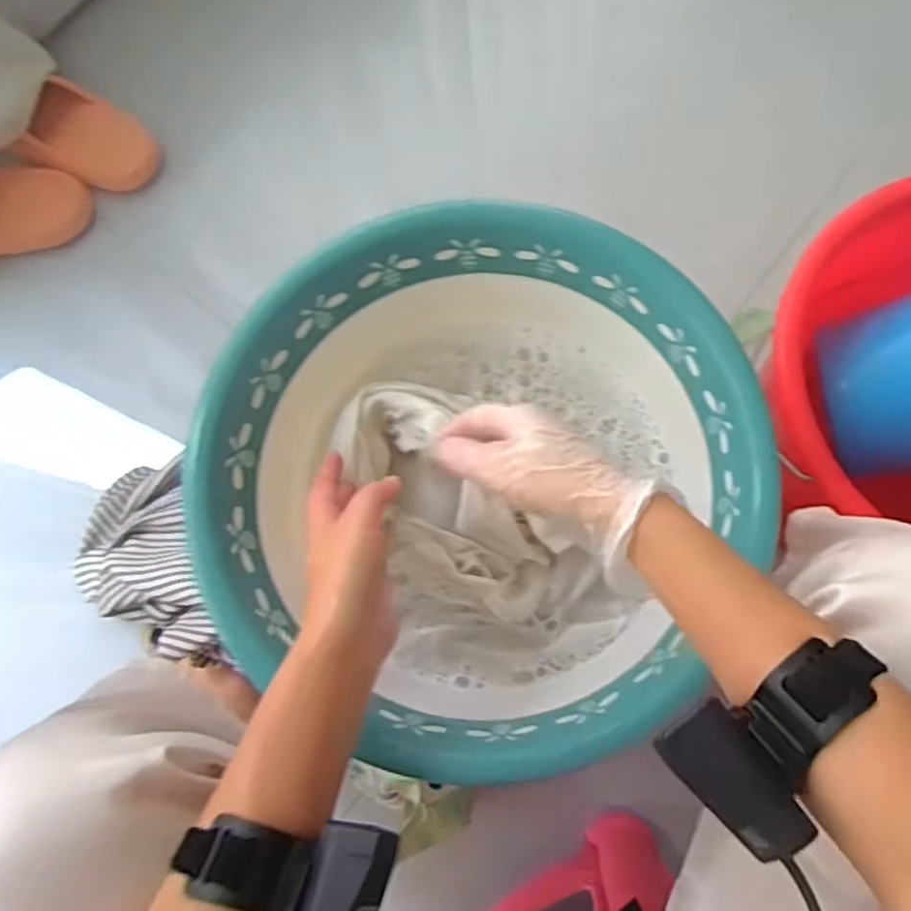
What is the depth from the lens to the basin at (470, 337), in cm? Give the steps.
Edges: (183, 493), (780, 493)
True size across the line of sight ≈ 42.2 cm
Size in the image = 780 − 183 = 597 px
Focal length ≈ 740 px
Distance = focal length × true size / size in the image = 740 × 42.2 / 597 = 52.3 cm
